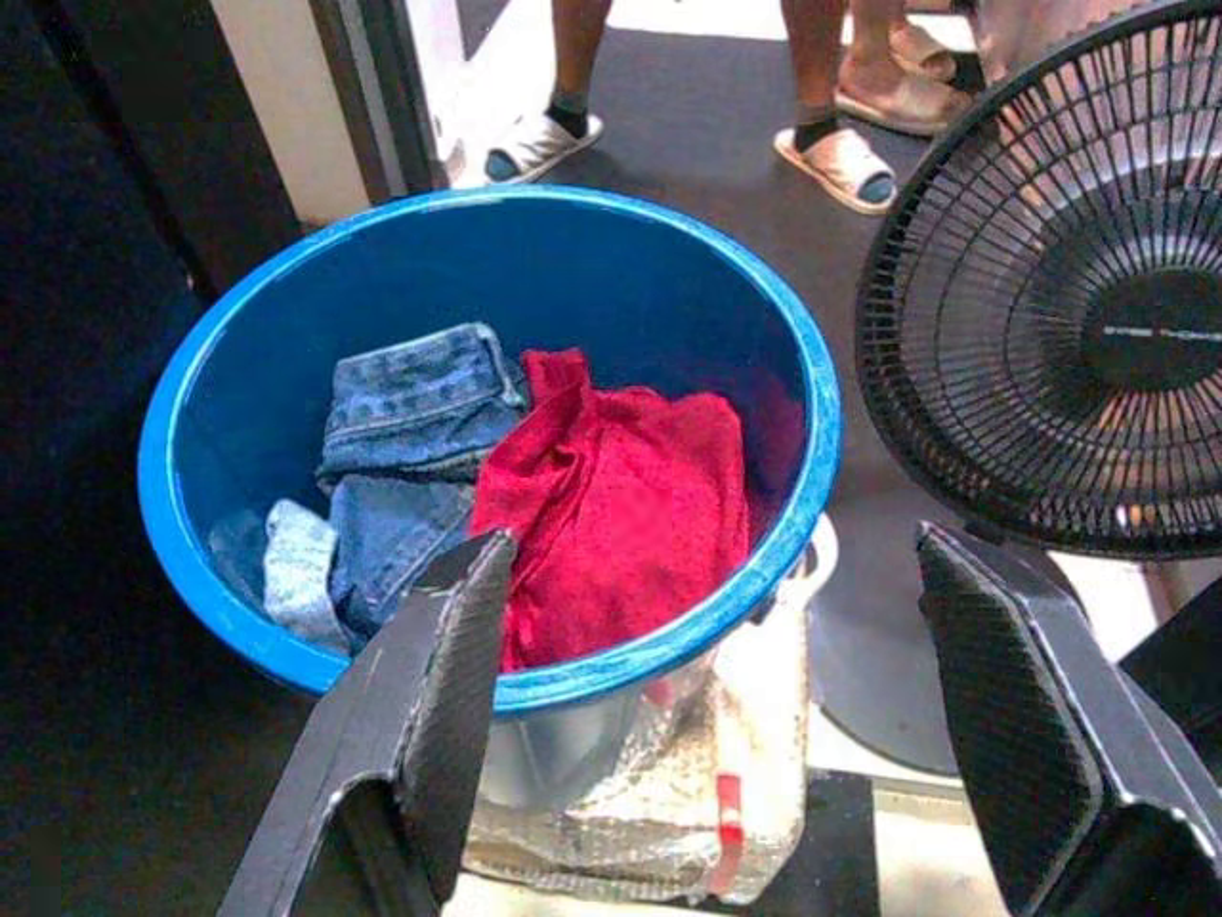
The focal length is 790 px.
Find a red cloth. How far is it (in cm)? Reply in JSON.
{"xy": [617, 486], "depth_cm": 47.3}
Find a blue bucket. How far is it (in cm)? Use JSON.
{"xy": [673, 310], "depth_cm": 47.4}
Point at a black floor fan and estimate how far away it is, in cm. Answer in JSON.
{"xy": [1041, 297], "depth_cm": 46.6}
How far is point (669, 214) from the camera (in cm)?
44.3
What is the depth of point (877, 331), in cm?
50.4
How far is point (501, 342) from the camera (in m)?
0.516
